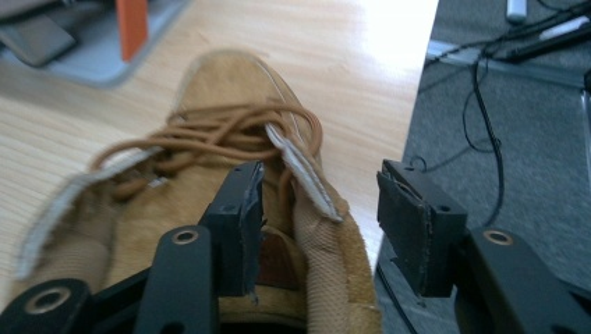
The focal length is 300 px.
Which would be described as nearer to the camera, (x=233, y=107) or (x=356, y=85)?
(x=233, y=107)

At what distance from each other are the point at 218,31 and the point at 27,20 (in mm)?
169

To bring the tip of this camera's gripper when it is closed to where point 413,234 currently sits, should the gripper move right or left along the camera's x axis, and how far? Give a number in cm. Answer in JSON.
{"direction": "right", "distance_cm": 2.2}

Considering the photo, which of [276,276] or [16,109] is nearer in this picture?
[276,276]

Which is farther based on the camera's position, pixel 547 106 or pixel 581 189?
pixel 547 106

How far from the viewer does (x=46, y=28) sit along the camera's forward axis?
0.950 feet

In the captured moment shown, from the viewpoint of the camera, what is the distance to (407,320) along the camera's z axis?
77.1 centimetres

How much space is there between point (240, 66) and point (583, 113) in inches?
51.29

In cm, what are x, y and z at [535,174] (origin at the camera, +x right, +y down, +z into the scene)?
(74.9, 2.6, 93.3)

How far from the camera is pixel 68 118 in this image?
11.26 inches

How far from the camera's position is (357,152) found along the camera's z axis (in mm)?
260

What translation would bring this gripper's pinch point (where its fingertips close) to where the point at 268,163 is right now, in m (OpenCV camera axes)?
(-0.024, -0.008, 0.058)

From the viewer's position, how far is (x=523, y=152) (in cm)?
96.9

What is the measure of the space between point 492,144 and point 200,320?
1.158 m

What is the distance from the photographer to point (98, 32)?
330 millimetres

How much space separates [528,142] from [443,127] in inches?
10.56

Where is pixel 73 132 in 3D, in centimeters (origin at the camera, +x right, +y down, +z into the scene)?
(-20.5, -3.1, 27.8)

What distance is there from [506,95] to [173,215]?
4.164 feet

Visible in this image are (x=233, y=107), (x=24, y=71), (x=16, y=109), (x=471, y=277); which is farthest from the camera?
(x=24, y=71)

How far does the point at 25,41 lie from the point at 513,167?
115.8 centimetres

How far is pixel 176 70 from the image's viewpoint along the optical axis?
12.21 inches

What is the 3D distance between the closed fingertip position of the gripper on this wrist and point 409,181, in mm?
36

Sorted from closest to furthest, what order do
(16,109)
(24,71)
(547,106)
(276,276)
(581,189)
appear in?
1. (276,276)
2. (16,109)
3. (24,71)
4. (581,189)
5. (547,106)

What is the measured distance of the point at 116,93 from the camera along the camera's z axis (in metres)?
0.298

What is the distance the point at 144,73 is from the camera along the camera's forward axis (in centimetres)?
31.0

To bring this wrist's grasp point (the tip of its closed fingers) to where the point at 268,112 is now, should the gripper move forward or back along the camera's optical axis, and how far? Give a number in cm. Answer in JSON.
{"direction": "forward", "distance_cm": 6.1}

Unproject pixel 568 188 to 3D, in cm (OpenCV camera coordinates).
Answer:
(82.4, 6.7, 90.7)
